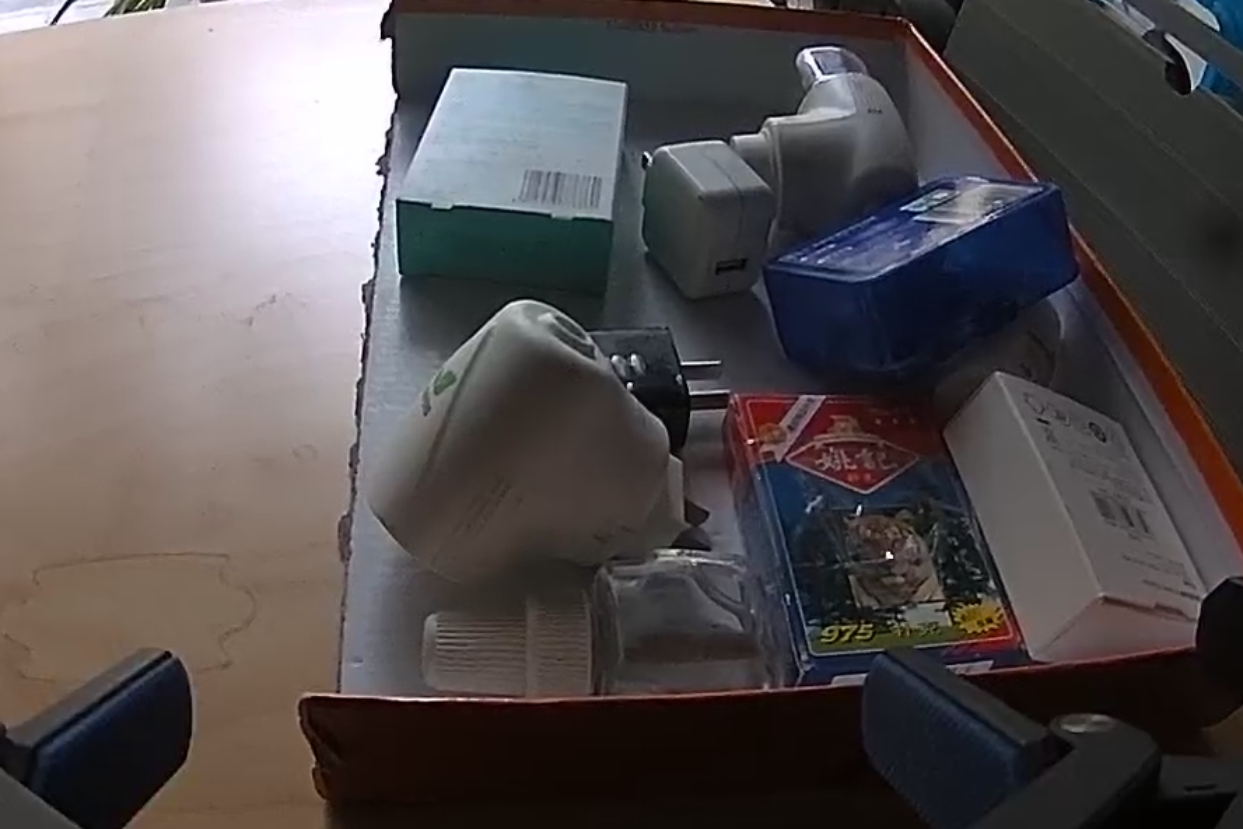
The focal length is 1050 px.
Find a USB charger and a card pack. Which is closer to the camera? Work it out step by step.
USB charger: at (704, 220), depth ≈ 31.2 cm
Card pack: at (872, 534), depth ≈ 24.3 cm
Depths: 24.3 < 31.2
Answer: card pack
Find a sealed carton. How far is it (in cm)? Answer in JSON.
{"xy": [514, 172], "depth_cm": 33.0}
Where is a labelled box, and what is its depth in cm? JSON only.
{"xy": [1075, 506], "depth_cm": 22.2}
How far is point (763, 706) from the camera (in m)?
0.18
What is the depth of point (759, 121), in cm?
42.3
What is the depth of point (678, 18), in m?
0.41
